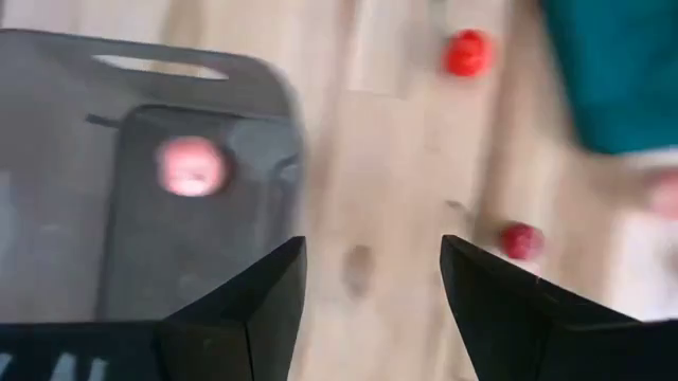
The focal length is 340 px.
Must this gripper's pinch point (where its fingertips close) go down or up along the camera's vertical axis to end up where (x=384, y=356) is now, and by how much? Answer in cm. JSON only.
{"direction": "down", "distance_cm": 8.5}

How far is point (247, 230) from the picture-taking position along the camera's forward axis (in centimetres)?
21.3

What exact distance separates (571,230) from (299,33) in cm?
20.8

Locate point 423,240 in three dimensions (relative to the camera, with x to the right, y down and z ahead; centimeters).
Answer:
(4.8, 3.1, 21.3)

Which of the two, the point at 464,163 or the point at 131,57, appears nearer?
the point at 131,57

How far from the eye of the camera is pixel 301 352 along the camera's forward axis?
0.215m

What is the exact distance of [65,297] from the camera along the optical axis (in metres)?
0.213

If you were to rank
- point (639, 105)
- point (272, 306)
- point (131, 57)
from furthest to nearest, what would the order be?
point (639, 105) > point (131, 57) > point (272, 306)

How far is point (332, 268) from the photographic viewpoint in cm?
21.4

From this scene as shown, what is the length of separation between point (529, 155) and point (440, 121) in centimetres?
5.8

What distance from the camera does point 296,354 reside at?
8.48 inches

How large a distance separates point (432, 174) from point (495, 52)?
8.4cm

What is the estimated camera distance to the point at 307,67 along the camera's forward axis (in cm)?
21.4

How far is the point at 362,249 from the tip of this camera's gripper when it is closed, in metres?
0.106

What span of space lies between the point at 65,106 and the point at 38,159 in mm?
31

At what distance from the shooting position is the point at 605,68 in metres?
0.195

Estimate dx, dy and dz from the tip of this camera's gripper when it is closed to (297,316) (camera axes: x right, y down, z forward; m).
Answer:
(-0.024, 0.015, -0.017)

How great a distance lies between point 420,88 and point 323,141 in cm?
6.8

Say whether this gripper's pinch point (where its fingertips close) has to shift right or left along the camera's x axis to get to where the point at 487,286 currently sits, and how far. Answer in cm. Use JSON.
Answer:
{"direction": "right", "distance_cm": 2.1}

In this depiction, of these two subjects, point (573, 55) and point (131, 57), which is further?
point (573, 55)

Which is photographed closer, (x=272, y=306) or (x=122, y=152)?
(x=272, y=306)

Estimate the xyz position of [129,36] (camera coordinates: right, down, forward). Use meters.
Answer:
(-0.138, -0.099, 0.217)

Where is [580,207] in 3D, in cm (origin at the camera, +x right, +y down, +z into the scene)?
(14.4, 1.0, 20.9)

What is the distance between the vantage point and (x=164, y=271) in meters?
0.213

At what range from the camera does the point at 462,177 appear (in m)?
0.211

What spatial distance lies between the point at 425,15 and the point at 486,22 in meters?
0.038

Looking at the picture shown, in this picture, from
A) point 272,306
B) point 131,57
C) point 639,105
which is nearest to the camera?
point 272,306
